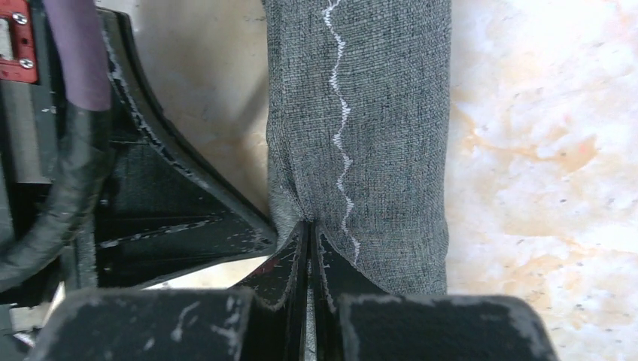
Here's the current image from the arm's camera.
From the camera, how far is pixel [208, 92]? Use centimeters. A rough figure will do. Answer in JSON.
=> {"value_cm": 16}
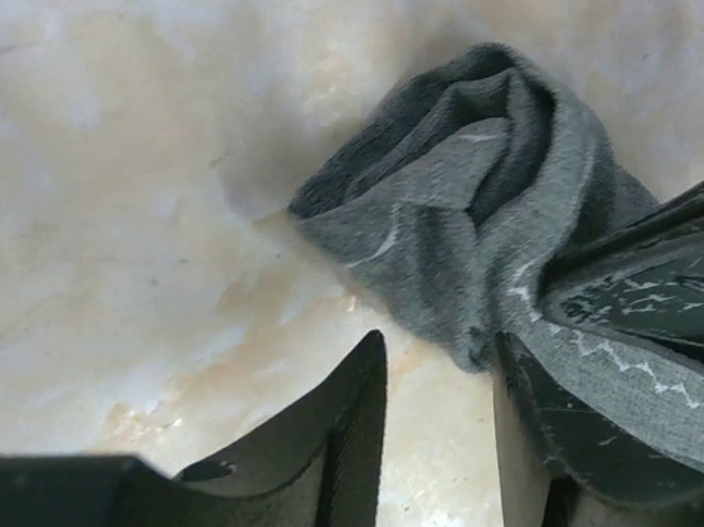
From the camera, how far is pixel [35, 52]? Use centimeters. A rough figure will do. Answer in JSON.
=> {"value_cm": 14}
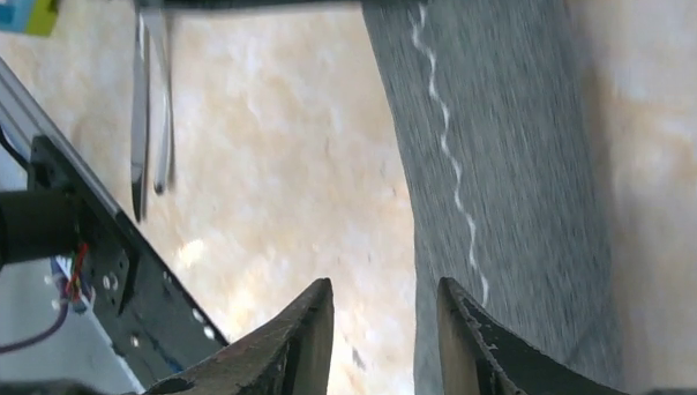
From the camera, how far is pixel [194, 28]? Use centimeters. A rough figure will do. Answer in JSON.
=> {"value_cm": 34}
